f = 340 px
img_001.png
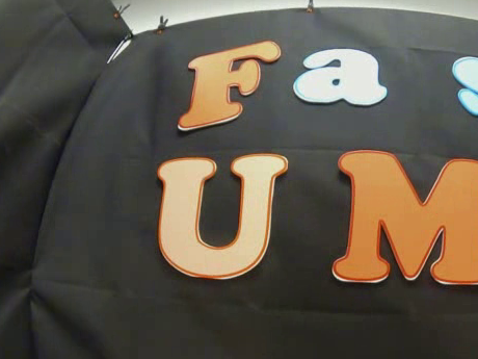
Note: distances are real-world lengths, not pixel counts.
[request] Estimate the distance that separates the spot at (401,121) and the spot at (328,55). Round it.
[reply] 32 centimetres
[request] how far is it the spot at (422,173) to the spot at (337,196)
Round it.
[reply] 21 centimetres
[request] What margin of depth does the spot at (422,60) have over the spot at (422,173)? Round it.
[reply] 13 centimetres
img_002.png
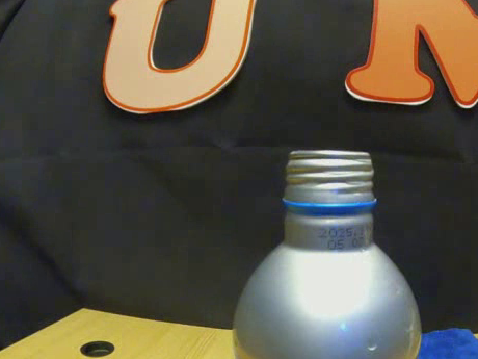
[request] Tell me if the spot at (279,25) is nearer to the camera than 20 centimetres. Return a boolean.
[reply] false
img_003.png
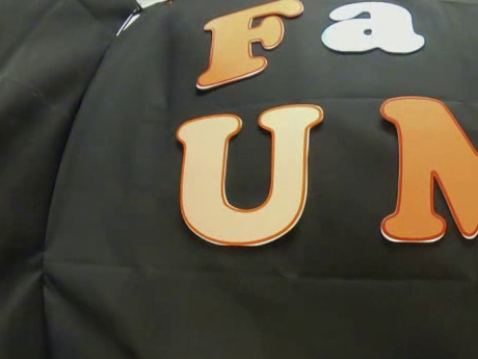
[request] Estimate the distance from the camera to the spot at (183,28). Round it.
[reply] 93 centimetres
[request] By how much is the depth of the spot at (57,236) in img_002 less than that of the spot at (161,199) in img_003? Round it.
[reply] 18 centimetres
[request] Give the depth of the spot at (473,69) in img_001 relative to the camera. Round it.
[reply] 76 centimetres
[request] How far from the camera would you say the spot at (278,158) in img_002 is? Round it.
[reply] 44 centimetres
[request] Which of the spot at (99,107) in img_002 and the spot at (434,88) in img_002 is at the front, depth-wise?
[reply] the spot at (434,88) in img_002
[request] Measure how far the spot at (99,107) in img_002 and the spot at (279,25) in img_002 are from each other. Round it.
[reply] 32 centimetres
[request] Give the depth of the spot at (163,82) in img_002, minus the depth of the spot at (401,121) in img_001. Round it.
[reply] -25 centimetres
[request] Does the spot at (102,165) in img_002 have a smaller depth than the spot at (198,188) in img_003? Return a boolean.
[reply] true
